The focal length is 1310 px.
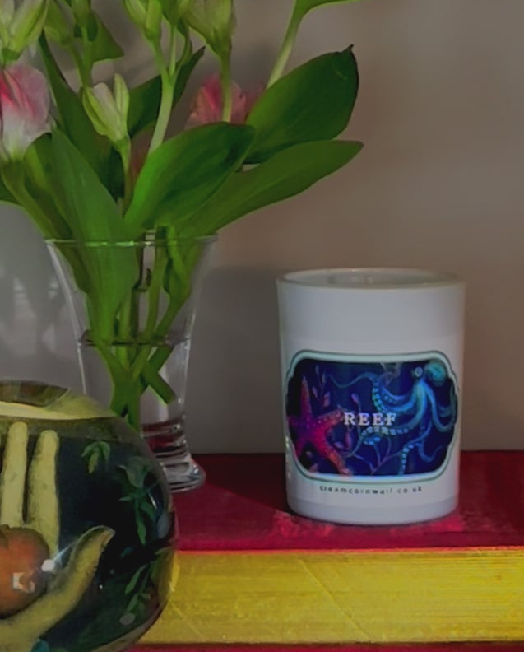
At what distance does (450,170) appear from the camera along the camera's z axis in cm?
58

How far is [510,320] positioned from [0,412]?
250 millimetres

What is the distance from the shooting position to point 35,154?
0.51 m

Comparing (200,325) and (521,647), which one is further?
(200,325)

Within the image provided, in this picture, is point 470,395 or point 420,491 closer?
point 420,491

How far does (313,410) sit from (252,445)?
0.13 metres

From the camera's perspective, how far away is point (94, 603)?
0.40 metres

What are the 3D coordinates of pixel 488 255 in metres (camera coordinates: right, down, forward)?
(0.10, -0.03, 0.58)

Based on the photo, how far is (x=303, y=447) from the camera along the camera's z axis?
18.4 inches

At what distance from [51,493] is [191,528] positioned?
0.22 ft

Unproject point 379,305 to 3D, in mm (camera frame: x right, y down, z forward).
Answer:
(40, -7, 453)

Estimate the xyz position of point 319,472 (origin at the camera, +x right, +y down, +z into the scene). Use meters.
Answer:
(0.02, 0.05, 0.46)

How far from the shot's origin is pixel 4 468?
1.35ft

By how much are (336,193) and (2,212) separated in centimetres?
15

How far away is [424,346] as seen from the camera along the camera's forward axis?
46cm

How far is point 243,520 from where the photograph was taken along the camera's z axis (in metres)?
0.47

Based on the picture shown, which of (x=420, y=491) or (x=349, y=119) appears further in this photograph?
(x=349, y=119)

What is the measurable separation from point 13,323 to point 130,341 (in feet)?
0.33

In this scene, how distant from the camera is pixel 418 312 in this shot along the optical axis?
0.46 meters

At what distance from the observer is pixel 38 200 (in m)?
0.52

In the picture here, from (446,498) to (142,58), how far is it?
0.79 ft
